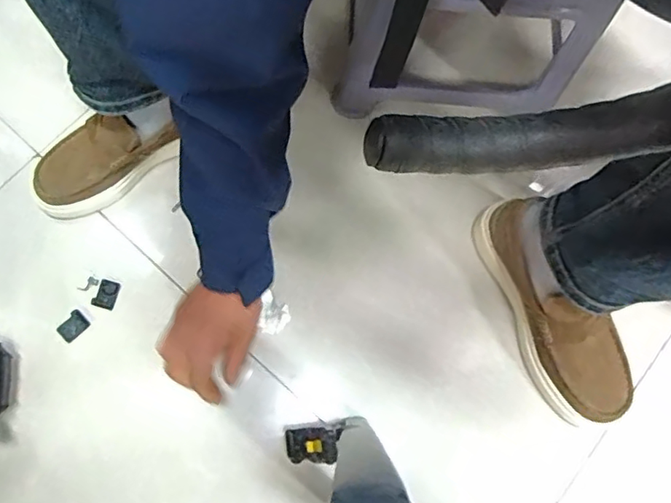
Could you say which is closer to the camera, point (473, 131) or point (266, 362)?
point (473, 131)

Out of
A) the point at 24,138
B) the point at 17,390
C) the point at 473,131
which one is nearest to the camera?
the point at 473,131

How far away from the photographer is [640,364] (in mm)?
723

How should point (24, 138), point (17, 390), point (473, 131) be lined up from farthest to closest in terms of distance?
1. point (24, 138)
2. point (17, 390)
3. point (473, 131)

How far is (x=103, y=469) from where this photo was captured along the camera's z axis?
2.017 ft

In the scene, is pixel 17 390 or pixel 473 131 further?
pixel 17 390

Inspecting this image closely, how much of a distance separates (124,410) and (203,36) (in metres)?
0.460

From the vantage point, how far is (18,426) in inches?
23.83

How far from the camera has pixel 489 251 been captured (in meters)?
0.721

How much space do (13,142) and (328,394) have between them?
0.548 meters

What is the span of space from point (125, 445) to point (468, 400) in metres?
0.412

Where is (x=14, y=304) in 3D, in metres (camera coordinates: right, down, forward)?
(-0.406, 0.068, 0.646)

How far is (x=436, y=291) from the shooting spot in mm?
712

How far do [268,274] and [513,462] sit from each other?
36.7cm

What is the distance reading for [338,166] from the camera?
76.4 centimetres

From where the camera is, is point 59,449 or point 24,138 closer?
point 59,449

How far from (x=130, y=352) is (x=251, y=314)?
0.213 m

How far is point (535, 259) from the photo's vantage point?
638 mm

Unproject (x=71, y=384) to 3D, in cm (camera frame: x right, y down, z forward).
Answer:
(-32.1, 16.2, 63.2)

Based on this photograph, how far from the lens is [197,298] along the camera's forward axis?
0.547 metres

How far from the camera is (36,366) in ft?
2.050

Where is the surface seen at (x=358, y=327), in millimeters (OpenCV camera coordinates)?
(25, 94, 693)

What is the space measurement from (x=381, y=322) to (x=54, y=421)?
1.351 ft
